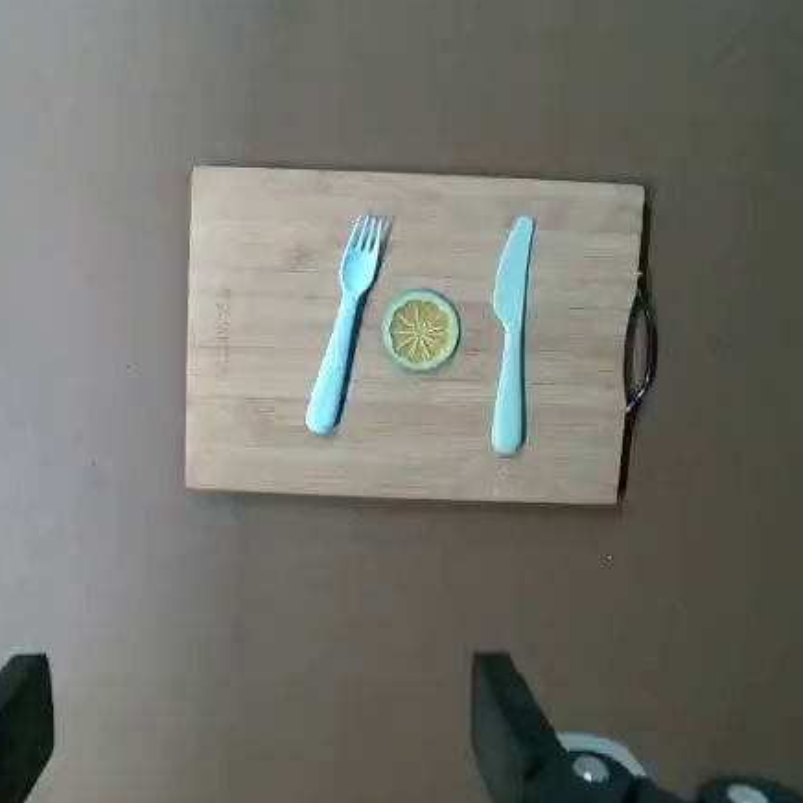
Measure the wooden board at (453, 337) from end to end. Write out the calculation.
Physical size ≈ 35.3 cm
Opposite edges: (188, 327), (652, 345)
Size in the image = √((652 − 188)² + (345 − 327)²) = 464 px
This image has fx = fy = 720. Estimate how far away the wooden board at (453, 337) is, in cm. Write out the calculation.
Depth = focal length × physical size / size in the image = 720 × 35.3 / 464 = 54.8 cm
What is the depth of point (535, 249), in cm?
53.0
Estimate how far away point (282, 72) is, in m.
0.53
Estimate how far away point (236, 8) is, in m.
0.52
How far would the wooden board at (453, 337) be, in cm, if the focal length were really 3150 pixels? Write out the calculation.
Depth = focal length × physical size / size in the image = 3150 × 35.3 / 464 = 239.6 cm
